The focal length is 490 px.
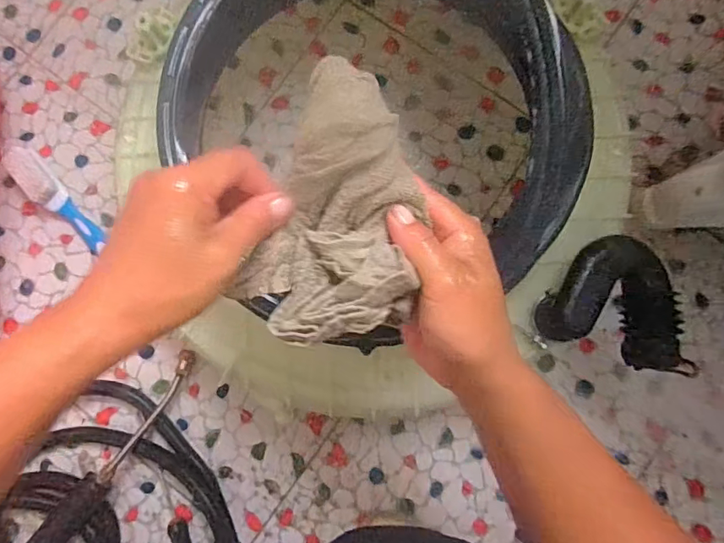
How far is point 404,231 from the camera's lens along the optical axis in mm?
261

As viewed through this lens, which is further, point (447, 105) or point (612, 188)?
point (447, 105)

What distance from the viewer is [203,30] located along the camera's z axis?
377mm

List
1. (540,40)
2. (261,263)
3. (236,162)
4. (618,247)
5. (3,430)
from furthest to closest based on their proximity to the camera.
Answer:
(618,247)
(540,40)
(261,263)
(236,162)
(3,430)

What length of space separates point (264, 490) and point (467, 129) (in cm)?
47.7

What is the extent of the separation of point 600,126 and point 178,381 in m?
0.513

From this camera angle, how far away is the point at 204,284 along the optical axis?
221 millimetres

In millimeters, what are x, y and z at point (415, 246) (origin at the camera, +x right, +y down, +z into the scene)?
(27, -14, 258)

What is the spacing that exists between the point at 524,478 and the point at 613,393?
34.8cm

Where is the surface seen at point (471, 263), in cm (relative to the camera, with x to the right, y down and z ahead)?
(5.6, -0.4, 25.8)

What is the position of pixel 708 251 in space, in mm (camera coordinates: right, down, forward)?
(373, -24, 563)

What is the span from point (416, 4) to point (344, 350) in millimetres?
416

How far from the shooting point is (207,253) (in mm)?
220

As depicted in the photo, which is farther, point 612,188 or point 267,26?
point 267,26

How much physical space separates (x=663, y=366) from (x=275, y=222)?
1.226 feet

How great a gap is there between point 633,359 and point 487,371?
0.911 feet

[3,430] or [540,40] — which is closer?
[3,430]

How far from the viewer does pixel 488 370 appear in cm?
25.5

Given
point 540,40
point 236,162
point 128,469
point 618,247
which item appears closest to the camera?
point 236,162

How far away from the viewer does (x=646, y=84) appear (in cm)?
56.4

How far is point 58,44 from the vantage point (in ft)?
1.844

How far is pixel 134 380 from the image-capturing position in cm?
55.9

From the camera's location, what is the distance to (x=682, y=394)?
56.9cm
